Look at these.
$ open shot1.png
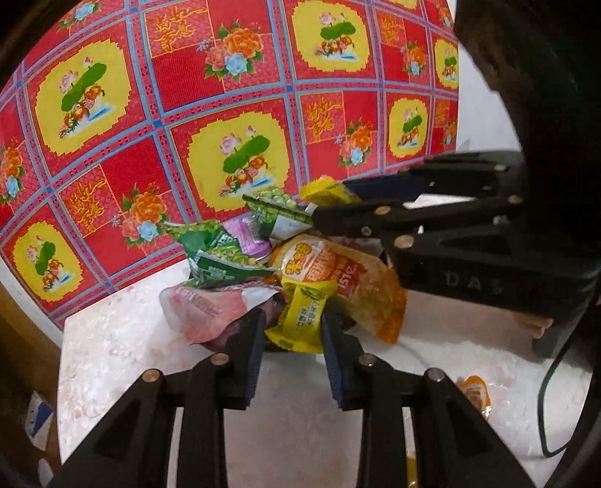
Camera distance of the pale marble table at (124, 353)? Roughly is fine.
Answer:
158 mm
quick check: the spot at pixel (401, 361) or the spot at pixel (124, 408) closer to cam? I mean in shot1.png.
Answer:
the spot at pixel (124, 408)
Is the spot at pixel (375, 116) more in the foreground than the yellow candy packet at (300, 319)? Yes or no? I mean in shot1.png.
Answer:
no
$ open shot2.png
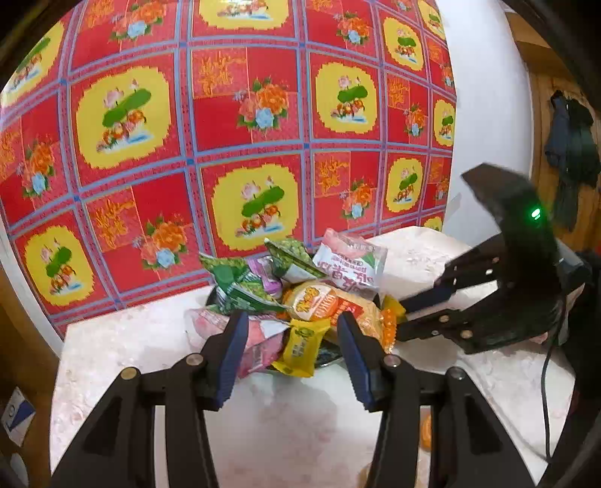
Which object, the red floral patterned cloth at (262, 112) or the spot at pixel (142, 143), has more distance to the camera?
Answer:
the red floral patterned cloth at (262, 112)
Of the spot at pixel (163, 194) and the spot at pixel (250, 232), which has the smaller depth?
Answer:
the spot at pixel (163, 194)
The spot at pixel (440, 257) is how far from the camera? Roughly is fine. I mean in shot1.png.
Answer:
57 mm
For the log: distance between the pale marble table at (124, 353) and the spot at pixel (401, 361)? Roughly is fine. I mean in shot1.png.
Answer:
232 mm
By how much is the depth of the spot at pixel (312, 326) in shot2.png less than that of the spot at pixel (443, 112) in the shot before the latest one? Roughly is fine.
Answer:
162 mm
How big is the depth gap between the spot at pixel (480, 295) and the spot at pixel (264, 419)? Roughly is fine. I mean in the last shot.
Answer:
82 mm
